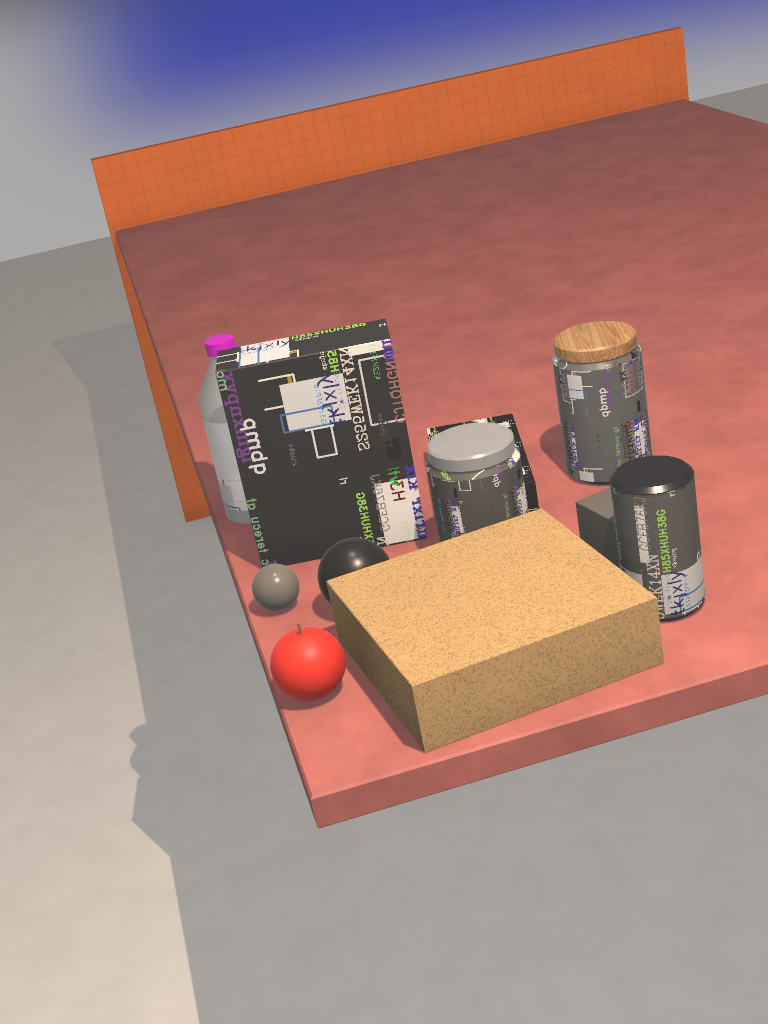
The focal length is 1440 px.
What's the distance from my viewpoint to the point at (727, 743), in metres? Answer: About 2.05 m.
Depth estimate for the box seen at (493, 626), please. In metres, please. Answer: About 1.09 m.
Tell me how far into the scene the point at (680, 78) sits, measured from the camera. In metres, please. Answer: About 2.94 m.
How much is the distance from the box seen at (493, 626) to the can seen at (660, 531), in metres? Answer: About 0.16 m.
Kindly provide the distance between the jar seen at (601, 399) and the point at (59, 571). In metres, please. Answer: About 1.83 m.
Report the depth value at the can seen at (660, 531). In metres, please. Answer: About 1.13 m.
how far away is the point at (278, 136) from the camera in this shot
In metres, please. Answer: About 2.80 m.
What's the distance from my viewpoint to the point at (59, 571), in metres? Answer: About 2.95 m.
